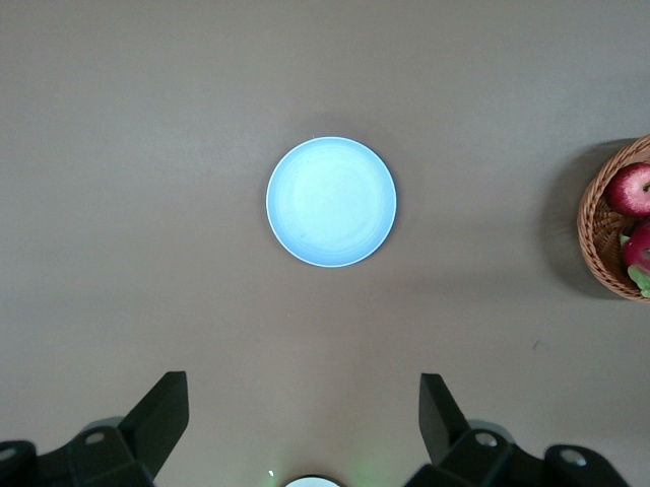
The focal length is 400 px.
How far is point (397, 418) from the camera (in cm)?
68.7
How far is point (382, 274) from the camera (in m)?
0.64
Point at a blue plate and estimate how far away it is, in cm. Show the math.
Location: (331, 201)
Edge pixels: (266, 202), (396, 202)
Span in pixels = 396 − 266 = 130 px
True span ≈ 19.9 cm
Distance = focal length × true span ÷ span in pixels = 400 × 19.9 ÷ 130 = 61.2 cm
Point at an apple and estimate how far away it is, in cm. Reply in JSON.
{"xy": [630, 190], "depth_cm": 51.7}
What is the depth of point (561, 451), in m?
0.10
